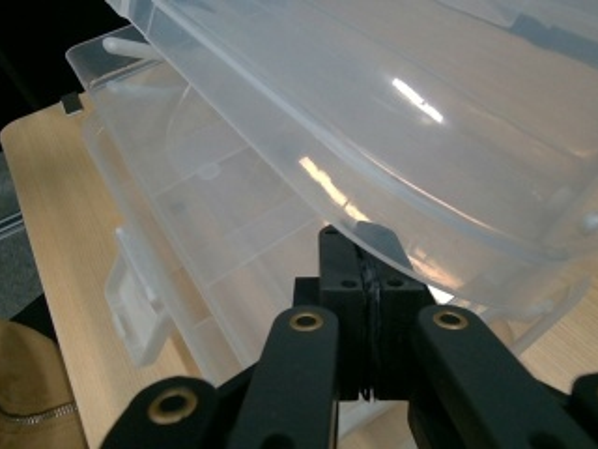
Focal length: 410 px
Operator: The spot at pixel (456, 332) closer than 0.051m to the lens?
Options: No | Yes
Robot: No
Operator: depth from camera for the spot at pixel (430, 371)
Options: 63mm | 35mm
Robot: 63mm
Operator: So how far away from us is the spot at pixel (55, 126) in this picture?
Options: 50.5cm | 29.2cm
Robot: 50.5cm
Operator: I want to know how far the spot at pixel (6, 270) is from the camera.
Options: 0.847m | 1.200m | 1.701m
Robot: 1.200m
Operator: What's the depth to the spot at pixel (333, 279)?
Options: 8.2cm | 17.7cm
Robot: 8.2cm
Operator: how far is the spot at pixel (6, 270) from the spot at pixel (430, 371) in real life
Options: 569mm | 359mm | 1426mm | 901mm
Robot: 1426mm
